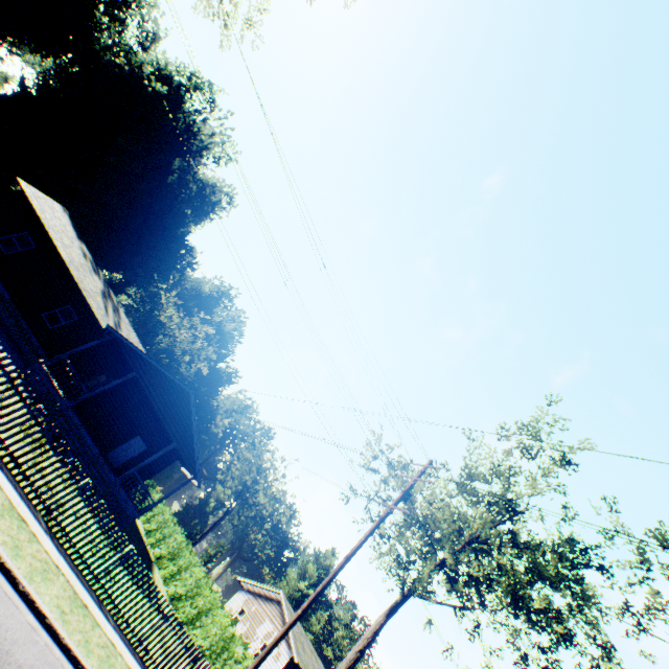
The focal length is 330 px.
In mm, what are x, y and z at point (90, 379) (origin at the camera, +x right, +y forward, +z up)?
(-16407, 22484, -3056)

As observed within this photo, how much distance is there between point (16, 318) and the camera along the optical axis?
20.6 meters

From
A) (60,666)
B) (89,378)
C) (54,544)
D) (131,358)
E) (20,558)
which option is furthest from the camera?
(89,378)

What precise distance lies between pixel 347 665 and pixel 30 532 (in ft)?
54.9

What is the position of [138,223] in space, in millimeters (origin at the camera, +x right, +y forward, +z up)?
(-25177, 42969, 14301)

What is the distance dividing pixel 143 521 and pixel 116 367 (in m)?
18.1

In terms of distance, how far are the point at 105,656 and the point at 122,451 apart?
18.3 metres

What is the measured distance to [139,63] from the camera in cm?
4444

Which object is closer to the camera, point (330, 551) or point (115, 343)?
point (115, 343)

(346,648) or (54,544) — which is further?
(346,648)

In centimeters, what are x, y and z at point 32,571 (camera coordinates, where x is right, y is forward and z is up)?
(-610, 677, -479)

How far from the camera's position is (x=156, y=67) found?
49281mm

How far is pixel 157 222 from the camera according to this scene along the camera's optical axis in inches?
1978

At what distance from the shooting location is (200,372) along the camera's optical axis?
72.2 metres

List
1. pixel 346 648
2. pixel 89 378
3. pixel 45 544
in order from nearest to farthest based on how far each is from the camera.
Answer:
pixel 45 544 < pixel 89 378 < pixel 346 648

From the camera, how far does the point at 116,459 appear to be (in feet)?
75.7

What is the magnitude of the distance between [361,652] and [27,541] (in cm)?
1728

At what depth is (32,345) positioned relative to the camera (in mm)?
20953

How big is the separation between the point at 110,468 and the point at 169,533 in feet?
37.7

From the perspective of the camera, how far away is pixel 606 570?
53.5 feet

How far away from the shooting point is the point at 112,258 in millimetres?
57781

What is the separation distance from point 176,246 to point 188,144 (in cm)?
1600

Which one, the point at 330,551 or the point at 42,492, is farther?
the point at 330,551
